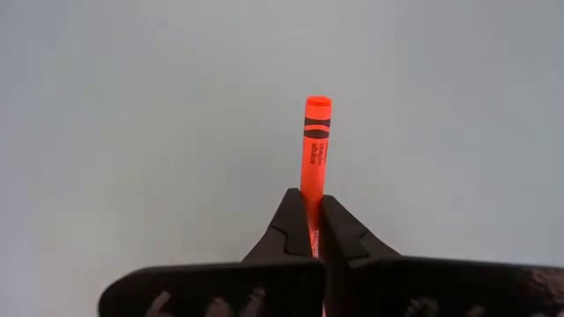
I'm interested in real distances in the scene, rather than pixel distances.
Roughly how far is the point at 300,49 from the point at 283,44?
0.038 feet

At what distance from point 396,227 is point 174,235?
0.160 meters

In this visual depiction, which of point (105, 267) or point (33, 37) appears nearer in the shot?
point (33, 37)

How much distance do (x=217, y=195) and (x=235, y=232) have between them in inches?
1.16

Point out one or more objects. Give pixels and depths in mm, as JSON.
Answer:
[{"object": "orange crayon", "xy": [315, 144], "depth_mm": 95}]

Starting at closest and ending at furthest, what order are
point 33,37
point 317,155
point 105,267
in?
point 317,155, point 33,37, point 105,267

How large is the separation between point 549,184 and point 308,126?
0.208 m

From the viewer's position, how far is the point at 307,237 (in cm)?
6.9

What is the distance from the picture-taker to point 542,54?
0.187 metres

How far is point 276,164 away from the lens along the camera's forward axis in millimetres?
198

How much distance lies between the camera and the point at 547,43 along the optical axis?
7.31 inches

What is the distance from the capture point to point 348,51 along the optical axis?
18.2 centimetres

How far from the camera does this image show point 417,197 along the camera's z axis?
0.201m

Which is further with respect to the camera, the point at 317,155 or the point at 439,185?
the point at 439,185

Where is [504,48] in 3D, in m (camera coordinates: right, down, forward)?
(0.143, -0.072, 0.186)

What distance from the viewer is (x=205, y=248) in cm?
20.7

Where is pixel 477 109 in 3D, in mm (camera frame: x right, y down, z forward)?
(130, -33, 192)

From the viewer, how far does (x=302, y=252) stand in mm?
62
